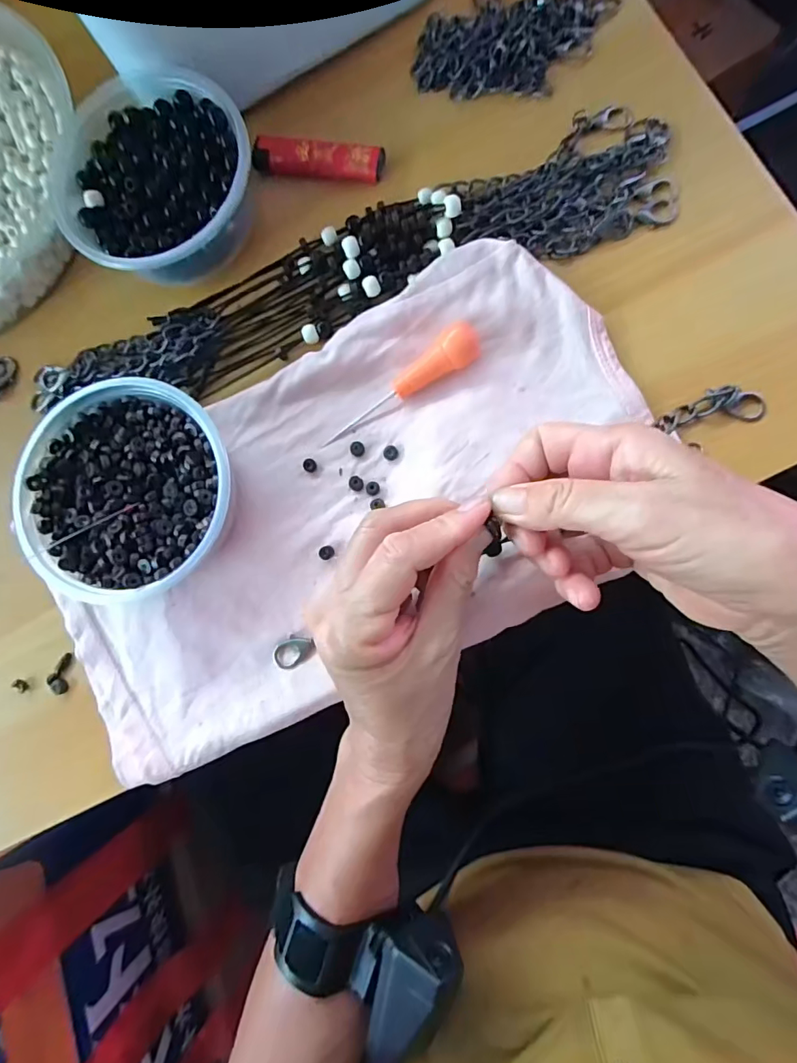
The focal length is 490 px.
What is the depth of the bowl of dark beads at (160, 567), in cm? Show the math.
Edge pixels: (120, 378), (120, 602)
Actual size ≈ 11.9 cm
Size in pixels = 602 − 378 = 224 px
Distance from the camera = focal length × actual size / size in pixels = 490 × 11.9 / 224 = 26.0 cm
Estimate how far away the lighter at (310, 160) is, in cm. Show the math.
Edge pixels: (252, 154), (384, 166)
Actual size ≈ 7.9 cm
Size in pixels = √((384 − 252)² + (166 − 154)²) = 133 px
Distance from the camera = focal length × actual size / size in pixels = 490 × 7.9 / 133 = 29.1 cm
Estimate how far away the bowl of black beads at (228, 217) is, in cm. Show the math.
Edge pixels: (160, 71), (160, 284)
Actual size ≈ 12.2 cm
Size in pixels = 284 − 71 = 213 px
Distance from the camera = focal length × actual size / size in pixels = 490 × 12.2 / 213 = 28.1 cm
